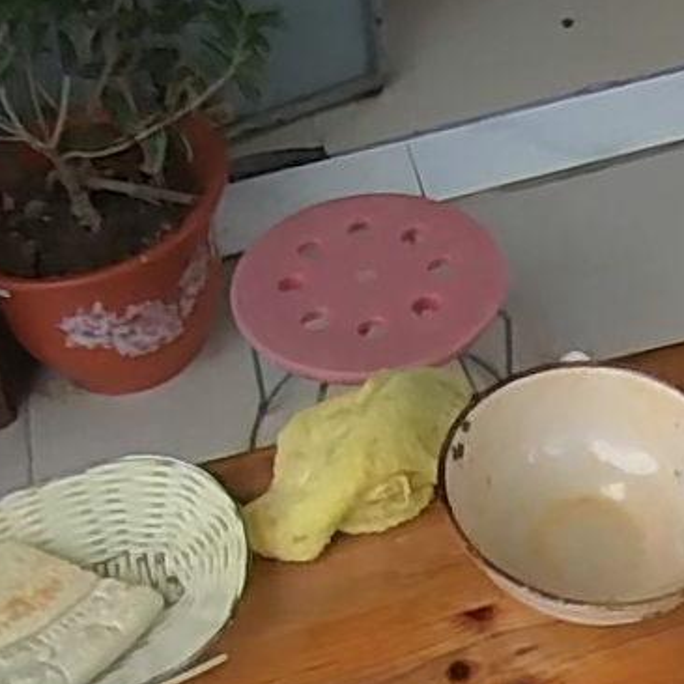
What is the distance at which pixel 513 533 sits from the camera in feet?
2.21

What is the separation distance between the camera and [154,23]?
4.252 feet

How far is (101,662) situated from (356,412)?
212 mm

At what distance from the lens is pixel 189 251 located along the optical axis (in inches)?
53.95

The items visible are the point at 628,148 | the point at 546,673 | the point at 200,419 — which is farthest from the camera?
the point at 628,148

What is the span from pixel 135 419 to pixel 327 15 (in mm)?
697

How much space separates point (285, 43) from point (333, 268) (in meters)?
0.57

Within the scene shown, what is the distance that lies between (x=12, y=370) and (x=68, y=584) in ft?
2.93

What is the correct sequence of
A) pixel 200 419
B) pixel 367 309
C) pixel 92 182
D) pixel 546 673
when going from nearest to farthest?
pixel 546 673, pixel 367 309, pixel 92 182, pixel 200 419

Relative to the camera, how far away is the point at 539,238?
5.597 feet

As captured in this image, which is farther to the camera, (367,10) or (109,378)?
(367,10)

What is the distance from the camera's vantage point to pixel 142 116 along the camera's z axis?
4.552ft

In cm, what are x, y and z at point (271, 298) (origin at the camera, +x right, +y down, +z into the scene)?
(-7.8, -4.9, 122.6)

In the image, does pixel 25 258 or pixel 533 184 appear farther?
pixel 533 184

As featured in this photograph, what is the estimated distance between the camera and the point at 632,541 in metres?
0.66

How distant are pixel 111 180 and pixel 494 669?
3.238ft

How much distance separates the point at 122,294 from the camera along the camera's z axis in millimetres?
1342

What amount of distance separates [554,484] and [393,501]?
0.326 ft

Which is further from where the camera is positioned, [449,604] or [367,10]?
[367,10]

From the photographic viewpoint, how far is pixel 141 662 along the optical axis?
0.63m

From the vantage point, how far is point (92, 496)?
0.70m

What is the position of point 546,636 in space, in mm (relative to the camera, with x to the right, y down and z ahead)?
(117, 167, 632)

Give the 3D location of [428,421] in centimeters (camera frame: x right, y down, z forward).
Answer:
(5.5, 5.0, 69.5)
